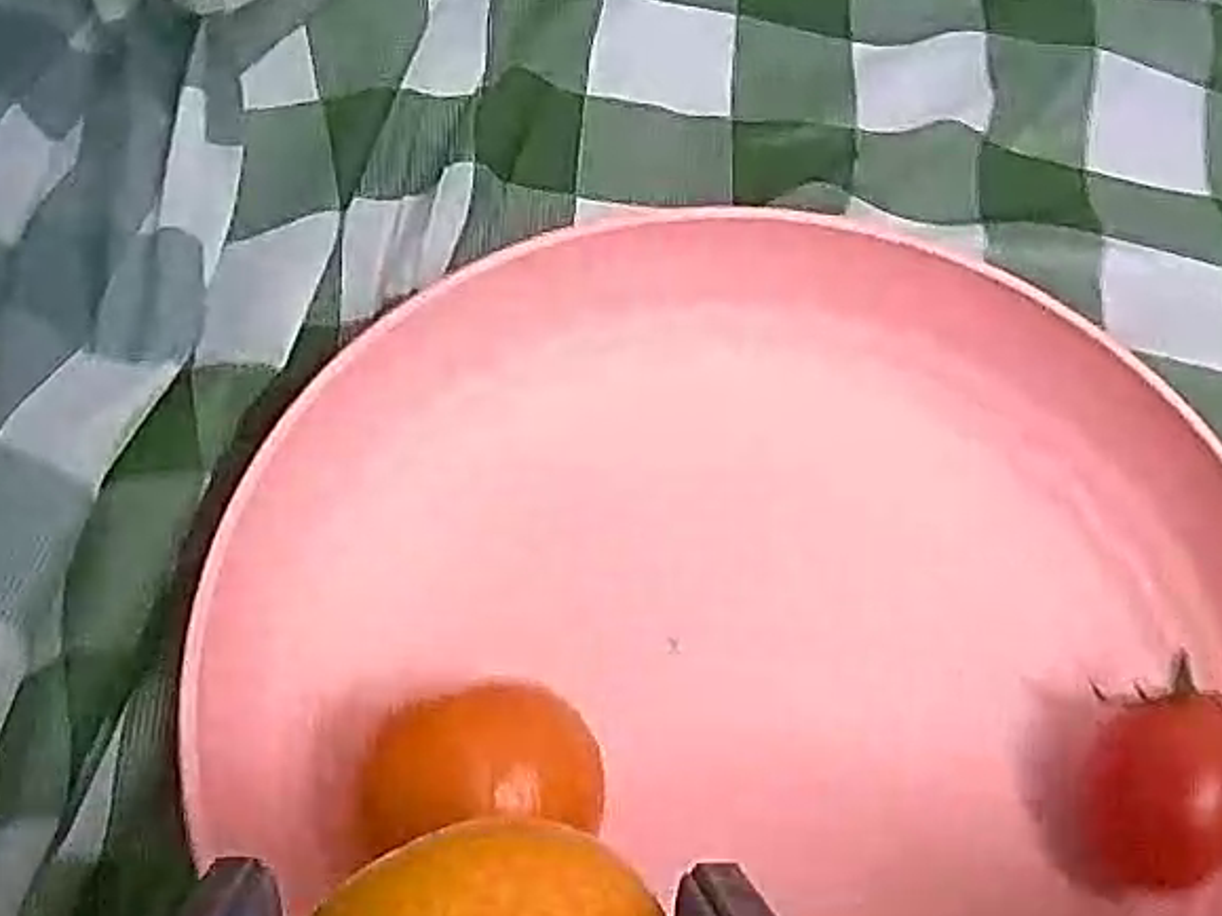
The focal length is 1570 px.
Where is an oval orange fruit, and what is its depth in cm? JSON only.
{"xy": [499, 750], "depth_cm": 22.7}
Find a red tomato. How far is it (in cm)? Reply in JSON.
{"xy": [1166, 788], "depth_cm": 23.9}
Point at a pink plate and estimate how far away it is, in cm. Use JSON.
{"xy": [815, 503], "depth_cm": 28.3}
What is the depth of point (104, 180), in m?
0.295
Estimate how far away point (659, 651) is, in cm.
26.9
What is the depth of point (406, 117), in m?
0.319
